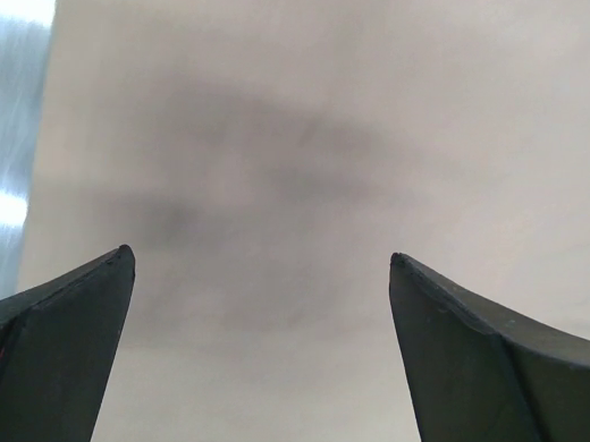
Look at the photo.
The estimated depth of point (505, 53) from the camera is 25cm.
Out of point (530, 365) and point (528, 134), closest to the camera is point (530, 365).
Point (460, 124) is at a depth of 26cm.
